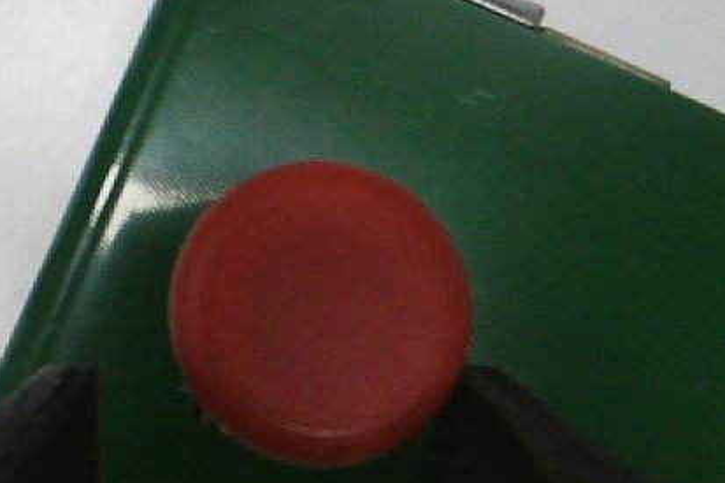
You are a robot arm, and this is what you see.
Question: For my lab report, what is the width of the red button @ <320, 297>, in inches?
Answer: Just about 1.5 in.

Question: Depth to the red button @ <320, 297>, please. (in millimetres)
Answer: I'd say 110 mm.

